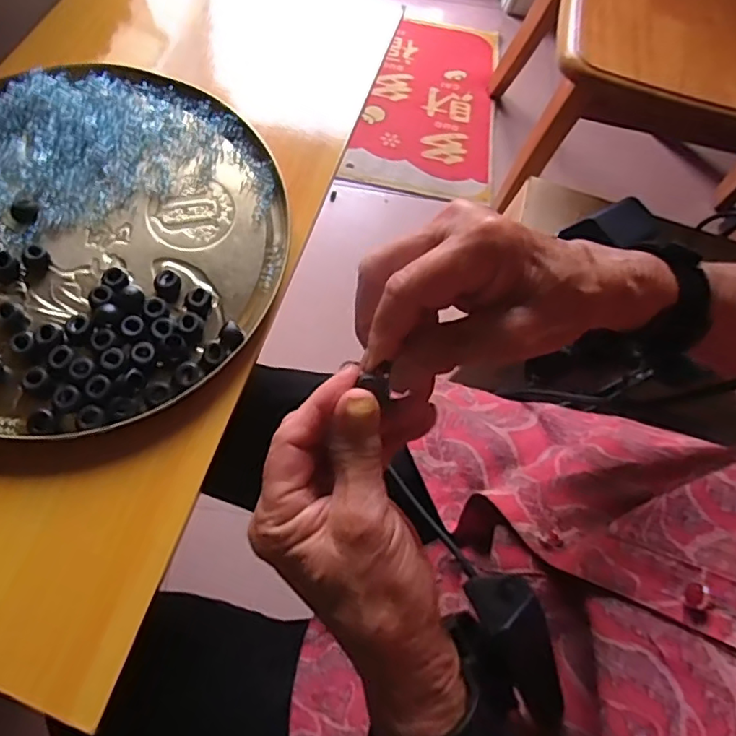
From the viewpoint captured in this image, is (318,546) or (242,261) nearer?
(318,546)

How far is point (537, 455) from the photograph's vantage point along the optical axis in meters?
0.45

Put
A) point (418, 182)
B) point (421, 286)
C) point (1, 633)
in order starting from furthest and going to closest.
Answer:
point (418, 182) → point (1, 633) → point (421, 286)

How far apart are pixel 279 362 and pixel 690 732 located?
33.05 inches

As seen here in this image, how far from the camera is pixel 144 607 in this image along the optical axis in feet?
1.01

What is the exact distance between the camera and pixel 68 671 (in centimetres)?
28.4

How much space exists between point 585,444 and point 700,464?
0.08 m

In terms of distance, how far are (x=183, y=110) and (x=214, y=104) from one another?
0.03 m

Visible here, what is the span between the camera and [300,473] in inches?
10.48

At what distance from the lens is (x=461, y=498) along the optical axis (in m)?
0.44

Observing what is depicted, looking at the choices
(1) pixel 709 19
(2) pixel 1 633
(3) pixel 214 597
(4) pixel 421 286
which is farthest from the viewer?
(1) pixel 709 19

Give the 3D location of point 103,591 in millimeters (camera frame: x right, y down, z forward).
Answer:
(-140, 116, 302)

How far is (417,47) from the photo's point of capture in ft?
4.03

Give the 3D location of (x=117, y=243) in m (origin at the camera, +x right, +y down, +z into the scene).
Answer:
(-0.174, -0.086, 0.369)

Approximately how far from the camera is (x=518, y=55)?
43.85 inches

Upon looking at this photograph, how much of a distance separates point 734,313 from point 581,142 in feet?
3.16

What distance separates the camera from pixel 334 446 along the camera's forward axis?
0.27 m

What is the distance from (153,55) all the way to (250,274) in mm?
445

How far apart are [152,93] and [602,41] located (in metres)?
0.54

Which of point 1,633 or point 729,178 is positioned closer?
point 1,633

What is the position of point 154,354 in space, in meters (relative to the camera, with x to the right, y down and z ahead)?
(-0.132, -0.008, 0.341)

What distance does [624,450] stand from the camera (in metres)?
0.42

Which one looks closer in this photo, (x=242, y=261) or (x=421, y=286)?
(x=421, y=286)
